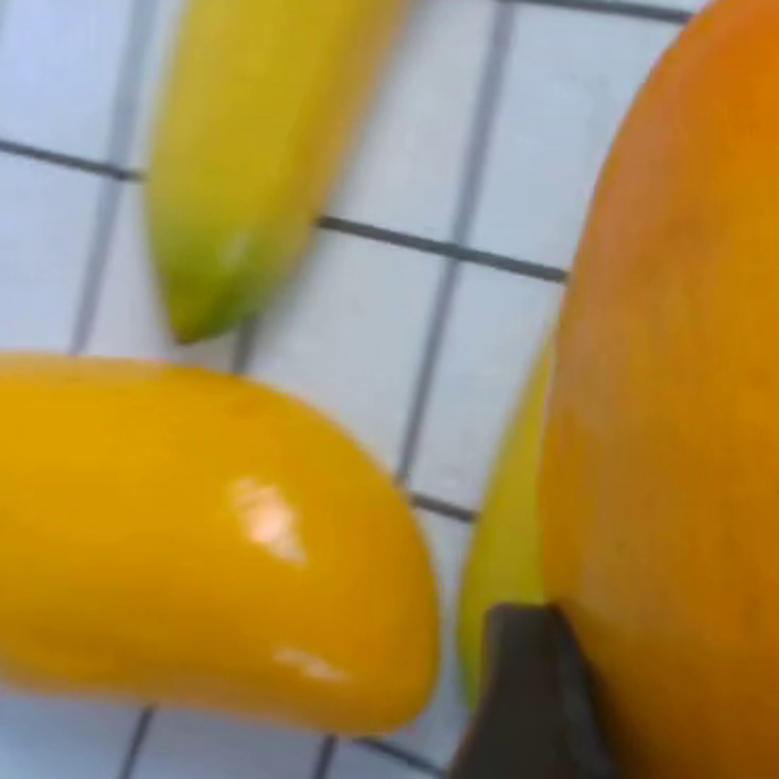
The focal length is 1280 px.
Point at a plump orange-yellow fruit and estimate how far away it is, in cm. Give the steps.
Location: (122, 529)
Opposite edges: (124, 697), (170, 365)
Size in the image = sqrt((170 - 124)^2 + (697 - 365)^2) = 335 px
Real size: about 5.7 cm
Depth = focal length * real size / size in the image = 1280 * 5.7 / 335 = 21.8 cm
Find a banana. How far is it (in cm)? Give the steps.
Location: (291, 18)
Opposite edges: (173, 66), (349, 141)
Size in the image = sqrt((349 - 173)^2 + (141 - 66)^2) = 191 px
Real size: about 3.2 cm
Depth = focal length * real size / size in the image = 1280 * 3.2 / 191 = 21.4 cm
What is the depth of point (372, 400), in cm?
23.7
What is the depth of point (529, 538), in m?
0.193
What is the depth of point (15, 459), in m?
0.210
